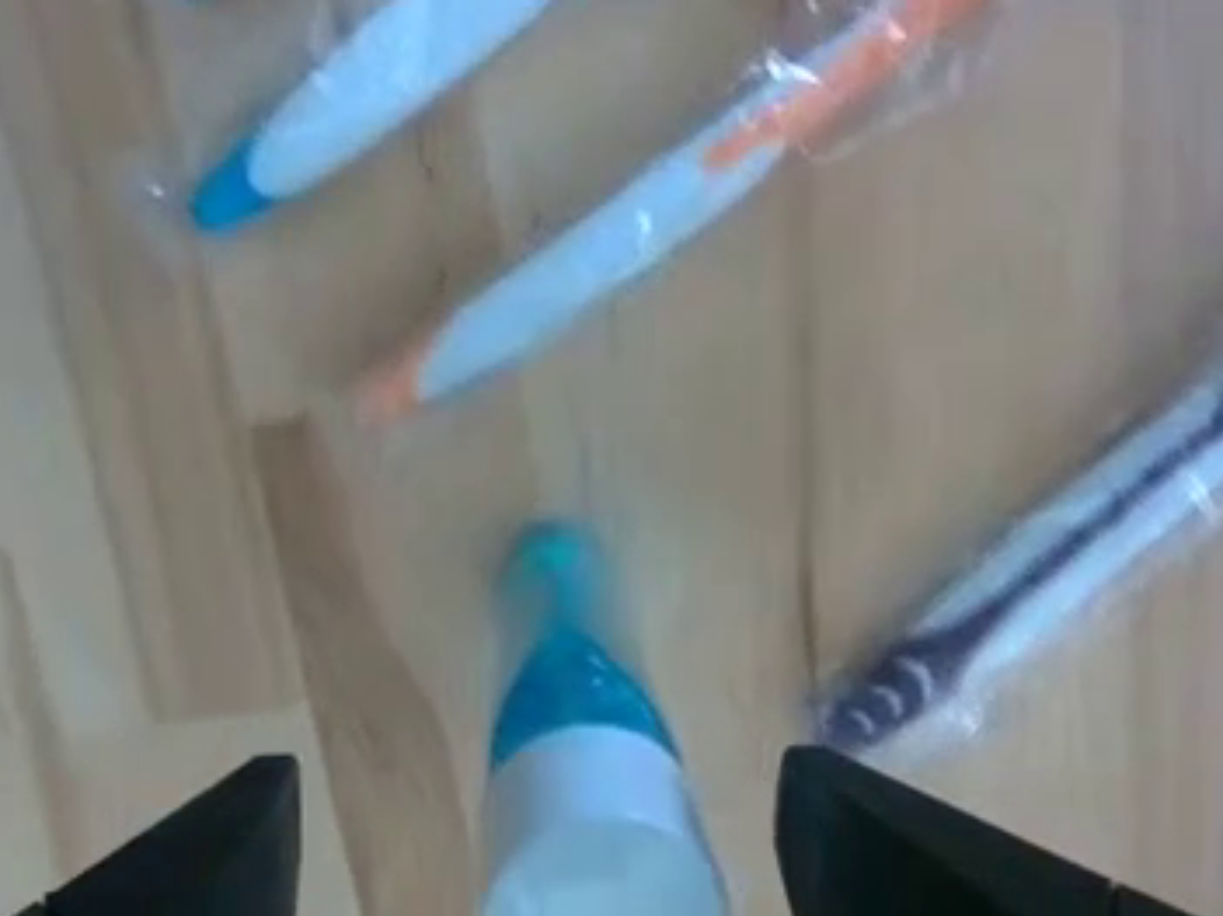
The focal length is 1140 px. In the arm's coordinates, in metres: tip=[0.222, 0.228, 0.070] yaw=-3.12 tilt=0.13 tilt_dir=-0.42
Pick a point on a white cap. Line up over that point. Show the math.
White cap: at (590, 855)
Where the gripper would land: (563, 806)
Offset right in the picture ~ 0.002 m
Offset up in the picture ~ 0.003 m
Picture right, in the arm's axes = (cos(yaw), sin(yaw)) = (cos(-3.12), sin(-3.12)) = (-1.000, -0.022)
Picture up, in the arm's axes = (-sin(yaw), cos(yaw)) = (0.022, -1.000)
Move = offset right * picture right + offset up * picture up = 0.002 * (-1.000, -0.022) + 0.003 * (0.022, -1.000) = (-0.002, -0.003) m
Target = tip + move = (0.222, 0.228) + (-0.002, -0.003) = (0.220, 0.225) m
Length of the move = sqrt((-0.002)**2 + (-0.003)**2) = 0.004 m
Lined up to begin with (within 0.02 m)? 0.004 < 0.02, so yes
